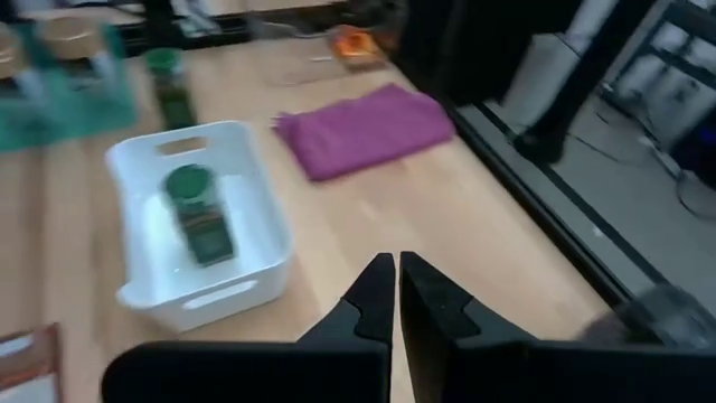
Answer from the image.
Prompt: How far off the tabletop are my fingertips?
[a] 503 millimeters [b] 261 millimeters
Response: [b]

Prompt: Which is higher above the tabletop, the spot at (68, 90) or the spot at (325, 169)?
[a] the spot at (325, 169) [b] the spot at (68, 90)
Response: [b]

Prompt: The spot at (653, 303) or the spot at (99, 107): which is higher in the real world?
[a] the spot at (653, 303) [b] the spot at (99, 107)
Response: [a]

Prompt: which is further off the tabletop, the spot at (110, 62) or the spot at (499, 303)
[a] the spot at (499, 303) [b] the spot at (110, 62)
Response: [b]

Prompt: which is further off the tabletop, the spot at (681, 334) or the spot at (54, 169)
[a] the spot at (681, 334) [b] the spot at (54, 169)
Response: [a]

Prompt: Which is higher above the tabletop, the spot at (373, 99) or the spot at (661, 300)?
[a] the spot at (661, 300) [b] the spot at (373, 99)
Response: [a]

